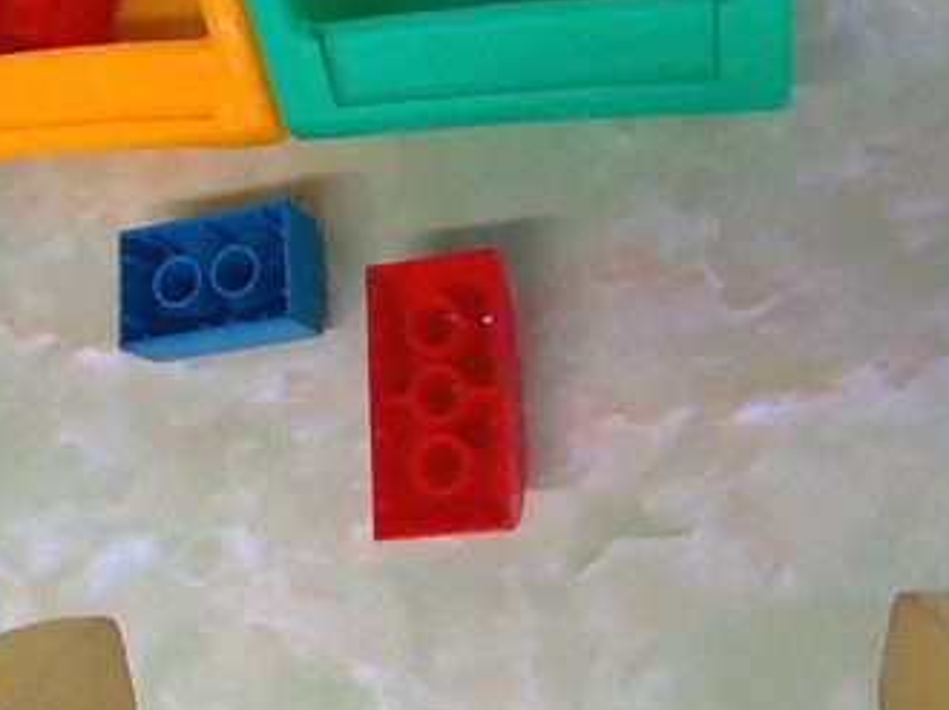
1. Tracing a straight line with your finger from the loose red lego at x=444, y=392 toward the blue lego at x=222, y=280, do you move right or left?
Left.
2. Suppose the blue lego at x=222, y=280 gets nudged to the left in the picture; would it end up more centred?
No.
